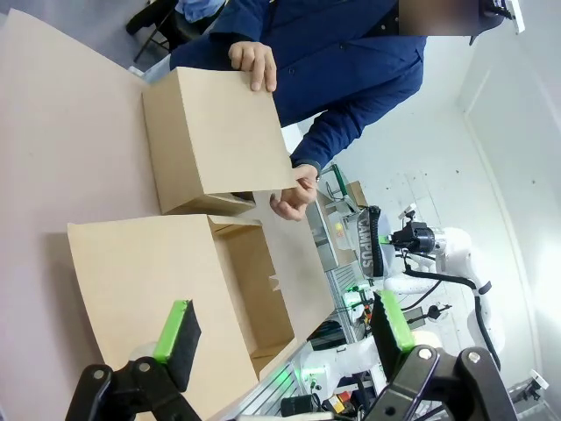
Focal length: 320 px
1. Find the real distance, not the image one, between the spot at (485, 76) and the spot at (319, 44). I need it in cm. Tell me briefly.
Roughly 321.3 cm in a straight line.
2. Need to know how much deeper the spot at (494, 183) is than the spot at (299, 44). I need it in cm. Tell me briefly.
246.4 cm.
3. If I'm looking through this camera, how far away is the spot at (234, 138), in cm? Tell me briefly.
The spot at (234, 138) sits about 57.5 cm away.
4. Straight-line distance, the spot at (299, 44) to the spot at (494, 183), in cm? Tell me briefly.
Roughly 347.9 cm.
